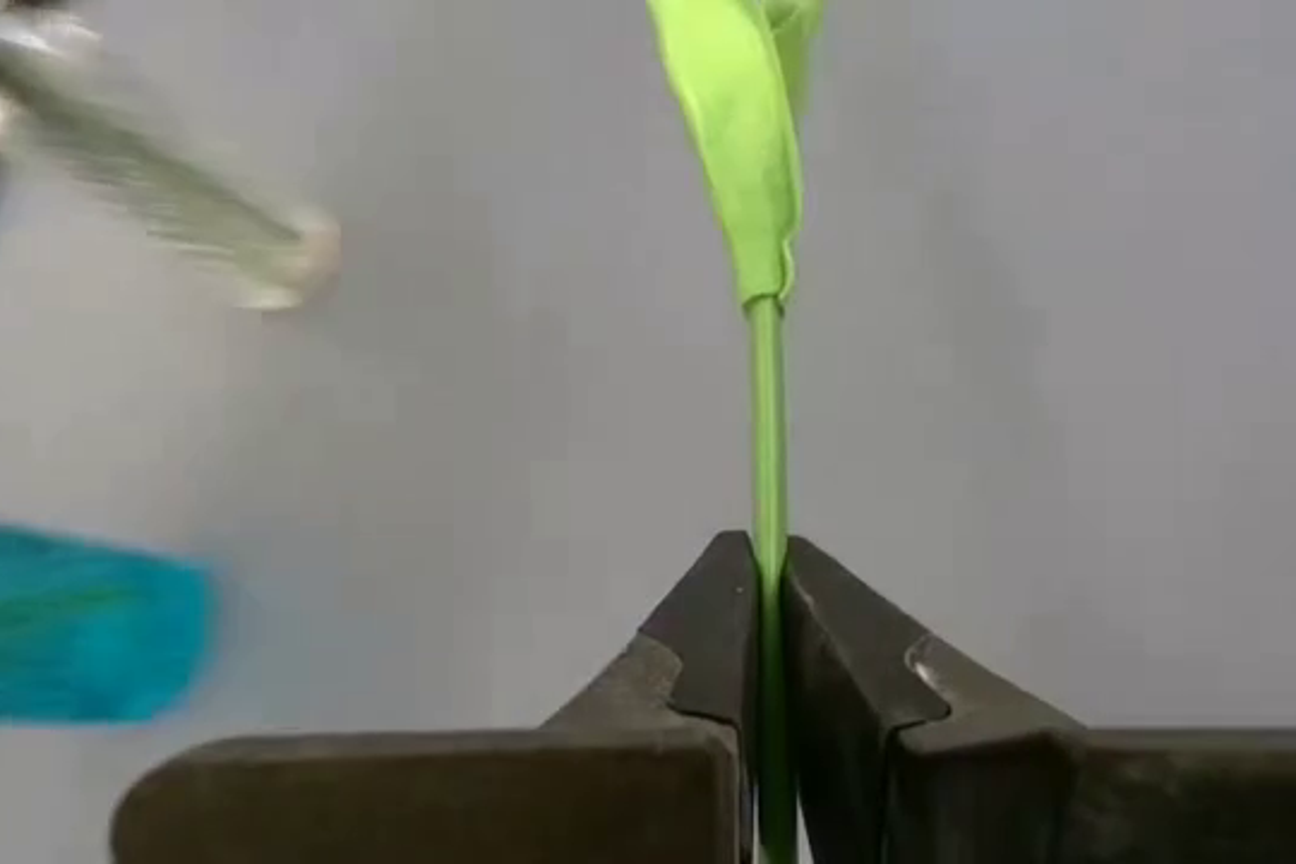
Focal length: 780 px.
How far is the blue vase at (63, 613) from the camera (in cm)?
26.9
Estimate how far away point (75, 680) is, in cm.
26.4
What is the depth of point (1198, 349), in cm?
20.4
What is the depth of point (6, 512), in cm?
34.9
